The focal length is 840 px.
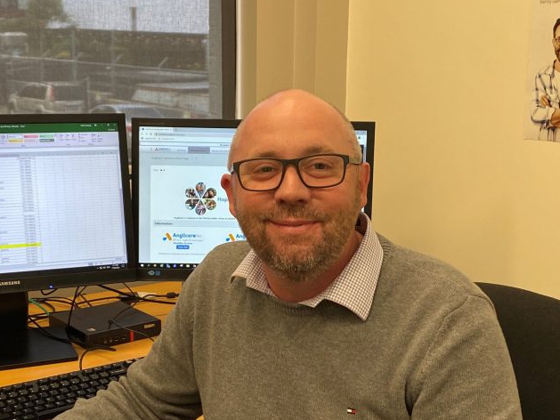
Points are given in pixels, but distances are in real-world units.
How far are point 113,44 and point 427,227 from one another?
3.40 feet

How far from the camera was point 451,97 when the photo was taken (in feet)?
7.00

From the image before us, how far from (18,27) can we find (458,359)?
1598 mm

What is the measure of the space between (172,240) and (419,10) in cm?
88

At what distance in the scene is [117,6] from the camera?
2.44m

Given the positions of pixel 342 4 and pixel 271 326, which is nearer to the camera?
pixel 271 326

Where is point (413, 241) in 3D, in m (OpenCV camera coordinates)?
(0.36, 0.09, 2.30)

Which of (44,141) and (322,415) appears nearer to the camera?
(322,415)

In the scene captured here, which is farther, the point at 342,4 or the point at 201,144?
the point at 342,4

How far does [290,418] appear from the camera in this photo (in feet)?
4.29

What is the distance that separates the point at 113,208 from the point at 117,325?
0.27 meters

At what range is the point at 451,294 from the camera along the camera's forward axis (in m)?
1.24

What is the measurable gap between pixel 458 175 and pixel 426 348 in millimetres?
1000

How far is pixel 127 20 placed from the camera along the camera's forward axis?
2.47 metres

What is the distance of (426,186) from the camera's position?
223 centimetres

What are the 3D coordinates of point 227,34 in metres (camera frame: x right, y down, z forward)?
(-0.16, -0.53, 2.58)

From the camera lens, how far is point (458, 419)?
1.16 meters

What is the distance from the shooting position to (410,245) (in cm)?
231

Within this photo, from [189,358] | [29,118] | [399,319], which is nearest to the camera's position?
[399,319]

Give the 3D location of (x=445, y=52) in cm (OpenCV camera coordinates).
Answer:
(41, -39, 214)

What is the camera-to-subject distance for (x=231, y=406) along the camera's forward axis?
1.37 meters

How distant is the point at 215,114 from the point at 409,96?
0.66 m

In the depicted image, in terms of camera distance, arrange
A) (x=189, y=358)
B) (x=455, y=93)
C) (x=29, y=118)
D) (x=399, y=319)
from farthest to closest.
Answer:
(x=455, y=93)
(x=29, y=118)
(x=189, y=358)
(x=399, y=319)
